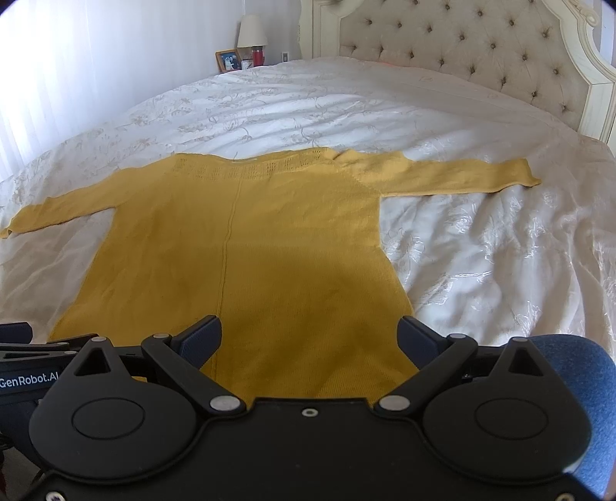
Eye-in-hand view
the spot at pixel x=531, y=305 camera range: 26.5cm
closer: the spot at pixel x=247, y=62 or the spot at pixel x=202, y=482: the spot at pixel x=202, y=482
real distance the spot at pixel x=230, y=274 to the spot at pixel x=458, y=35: 144.1cm
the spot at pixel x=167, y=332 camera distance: 25.9cm
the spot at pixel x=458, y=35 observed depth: 92.2cm
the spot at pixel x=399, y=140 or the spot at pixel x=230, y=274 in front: the spot at pixel x=230, y=274
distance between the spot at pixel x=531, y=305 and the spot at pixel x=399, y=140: 45.5cm
